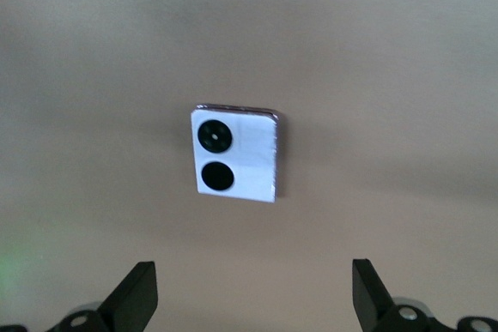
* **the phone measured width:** 75 mm
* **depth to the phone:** 286 mm
